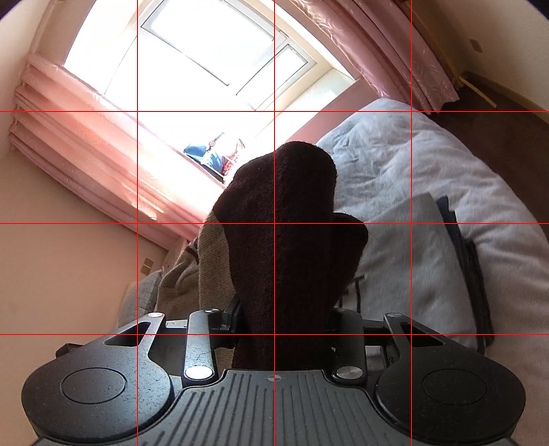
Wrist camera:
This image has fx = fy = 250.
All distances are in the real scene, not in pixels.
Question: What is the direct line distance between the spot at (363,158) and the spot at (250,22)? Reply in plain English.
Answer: A string stretched from the spot at (363,158) to the spot at (250,22) would measure 1.81 metres.

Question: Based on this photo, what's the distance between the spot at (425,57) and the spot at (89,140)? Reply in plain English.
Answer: A straight line from the spot at (425,57) to the spot at (89,140) would be 2.24 metres long.

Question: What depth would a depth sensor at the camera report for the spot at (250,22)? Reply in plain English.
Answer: The estimated depth of the spot at (250,22) from the camera is 1.58 metres.

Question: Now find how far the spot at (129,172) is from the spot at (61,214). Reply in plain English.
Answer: The distance from the spot at (61,214) to the spot at (129,172) is 0.83 metres.

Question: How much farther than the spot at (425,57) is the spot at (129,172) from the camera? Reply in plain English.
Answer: Compared with the spot at (425,57), the spot at (129,172) is farther from the lens by 0.57 metres.

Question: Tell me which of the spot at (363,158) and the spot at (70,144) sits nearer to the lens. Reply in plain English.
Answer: In the comparison between the spot at (363,158) and the spot at (70,144), the closer to the camera is the spot at (363,158).

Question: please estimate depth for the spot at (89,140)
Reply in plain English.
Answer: The spot at (89,140) is at a depth of 1.39 metres.

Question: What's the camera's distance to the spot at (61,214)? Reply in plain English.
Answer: The spot at (61,214) appears at a camera distance of 1.65 metres.

